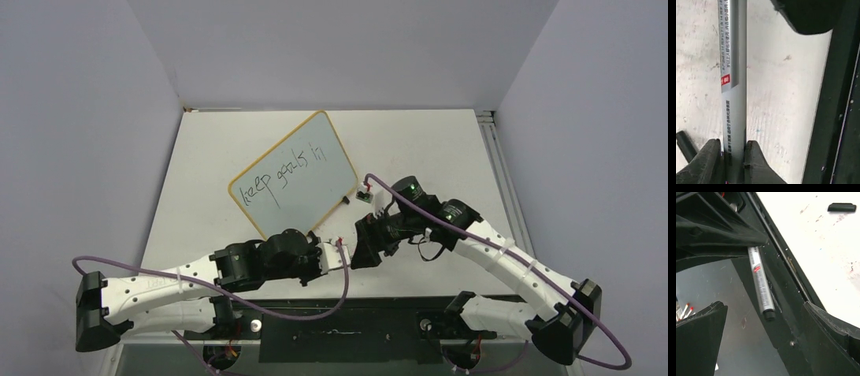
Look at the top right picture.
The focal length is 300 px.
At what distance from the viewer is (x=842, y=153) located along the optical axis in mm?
291

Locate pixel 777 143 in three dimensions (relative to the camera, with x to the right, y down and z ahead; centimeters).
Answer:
(0.9, 5.0, 29.7)

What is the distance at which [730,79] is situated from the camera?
0.116m

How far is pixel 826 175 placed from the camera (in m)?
0.290

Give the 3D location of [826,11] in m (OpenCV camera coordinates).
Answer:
(0.015, -0.021, 0.082)

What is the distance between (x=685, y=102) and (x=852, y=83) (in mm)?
168

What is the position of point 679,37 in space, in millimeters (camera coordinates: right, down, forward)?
(-94, -58, 321)

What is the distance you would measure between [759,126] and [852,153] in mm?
92

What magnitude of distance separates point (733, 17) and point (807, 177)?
219 mm

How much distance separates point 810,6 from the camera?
79 mm

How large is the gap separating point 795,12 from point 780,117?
0.226 meters

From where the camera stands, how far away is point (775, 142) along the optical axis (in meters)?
0.297

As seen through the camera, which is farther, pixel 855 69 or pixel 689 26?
pixel 689 26

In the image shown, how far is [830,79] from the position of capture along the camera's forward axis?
30.1 centimetres

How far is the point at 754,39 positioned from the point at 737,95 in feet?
0.662

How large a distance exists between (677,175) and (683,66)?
237 mm

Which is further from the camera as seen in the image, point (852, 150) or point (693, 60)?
point (693, 60)

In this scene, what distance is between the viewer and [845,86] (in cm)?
29.9

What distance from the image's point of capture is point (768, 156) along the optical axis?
0.296 metres

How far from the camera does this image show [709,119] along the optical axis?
12.07 inches

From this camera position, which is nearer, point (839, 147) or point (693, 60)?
point (839, 147)
